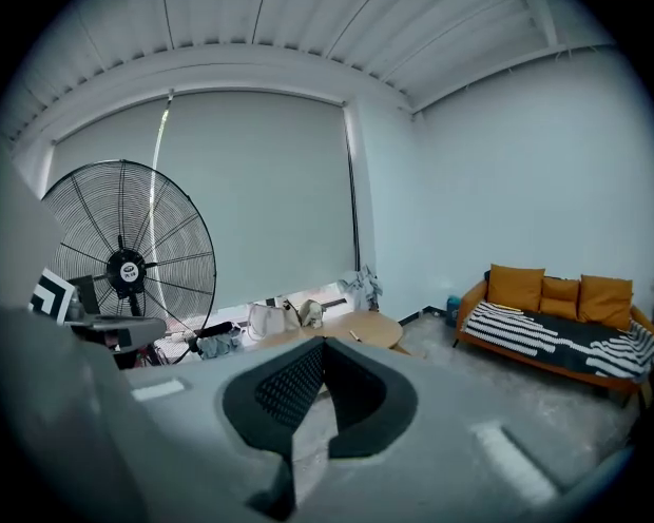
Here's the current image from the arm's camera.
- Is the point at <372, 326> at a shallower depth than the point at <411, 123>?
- yes
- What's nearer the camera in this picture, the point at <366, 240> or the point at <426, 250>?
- the point at <366, 240>
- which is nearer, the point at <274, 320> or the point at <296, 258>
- the point at <274, 320>
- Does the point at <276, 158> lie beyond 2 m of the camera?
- no
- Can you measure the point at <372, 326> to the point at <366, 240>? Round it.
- 0.8 m
